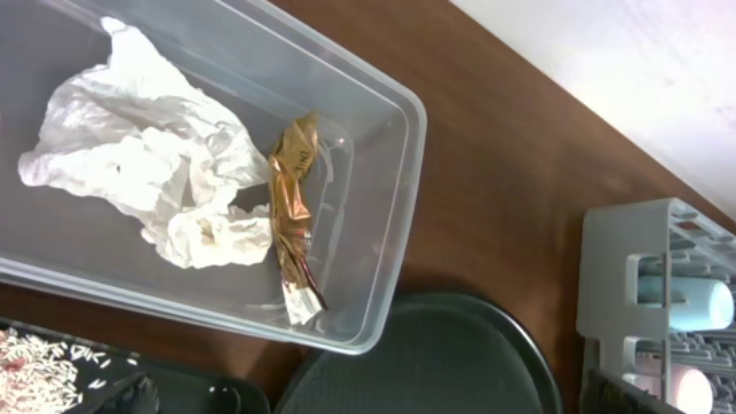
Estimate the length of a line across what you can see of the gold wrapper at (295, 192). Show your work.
Actual size ≈ 15.0 cm
Edge pixels: (292, 124), (301, 321)
Size in pixels = √((301 − 292)² + (321 − 124)²) = 197 px
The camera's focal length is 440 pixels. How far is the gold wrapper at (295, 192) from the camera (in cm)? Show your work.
Depth = focal length × actual size / size in pixels = 440 × 15.0 / 197 = 33.5 cm
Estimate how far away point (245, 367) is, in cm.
32.9
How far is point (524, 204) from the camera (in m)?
0.519
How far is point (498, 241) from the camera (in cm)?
48.8
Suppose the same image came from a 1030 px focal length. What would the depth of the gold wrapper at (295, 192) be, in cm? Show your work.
Depth = focal length × actual size / size in pixels = 1030 × 15.0 / 197 = 78.4 cm
